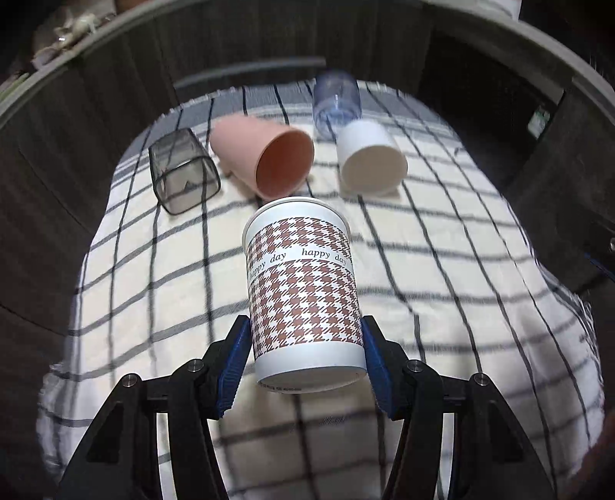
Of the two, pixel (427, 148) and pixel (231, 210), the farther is pixel (427, 148).
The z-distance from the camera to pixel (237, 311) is 18.0 cm.
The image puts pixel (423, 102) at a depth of 73.2 cm.
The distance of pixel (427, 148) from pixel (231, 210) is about 28.6 cm.
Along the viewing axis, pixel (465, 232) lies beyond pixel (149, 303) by 3.8 cm.
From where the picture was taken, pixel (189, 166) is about 26.0 cm away.
